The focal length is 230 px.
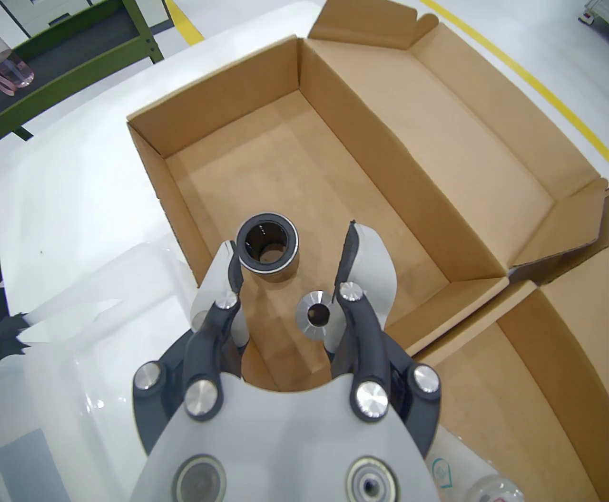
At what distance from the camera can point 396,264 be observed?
234mm

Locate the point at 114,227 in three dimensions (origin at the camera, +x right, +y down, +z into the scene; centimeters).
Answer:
(-22.0, -1.5, 26.7)

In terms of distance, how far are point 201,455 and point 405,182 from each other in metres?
0.234

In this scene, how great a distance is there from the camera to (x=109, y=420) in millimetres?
210

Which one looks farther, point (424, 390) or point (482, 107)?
point (482, 107)

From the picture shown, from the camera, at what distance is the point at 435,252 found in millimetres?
224

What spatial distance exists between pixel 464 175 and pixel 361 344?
21.0 cm

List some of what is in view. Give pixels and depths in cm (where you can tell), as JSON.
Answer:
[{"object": "smaller silver collar", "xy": [315, 314]}, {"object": "dark-bored bushing", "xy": [268, 246], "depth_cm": 22.5}]

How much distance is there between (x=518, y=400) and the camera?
0.193m

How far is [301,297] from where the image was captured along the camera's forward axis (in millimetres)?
230

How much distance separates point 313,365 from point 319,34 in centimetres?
35.4

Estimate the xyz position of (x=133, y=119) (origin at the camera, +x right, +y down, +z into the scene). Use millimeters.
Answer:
(-169, -124, 227)

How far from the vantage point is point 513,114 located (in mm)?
272

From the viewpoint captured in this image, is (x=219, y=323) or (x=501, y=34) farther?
(x=501, y=34)

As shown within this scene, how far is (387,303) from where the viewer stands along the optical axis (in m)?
0.096

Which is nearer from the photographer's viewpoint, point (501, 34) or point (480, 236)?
point (480, 236)

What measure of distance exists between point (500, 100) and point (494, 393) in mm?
353

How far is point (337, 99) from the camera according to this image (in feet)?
0.807
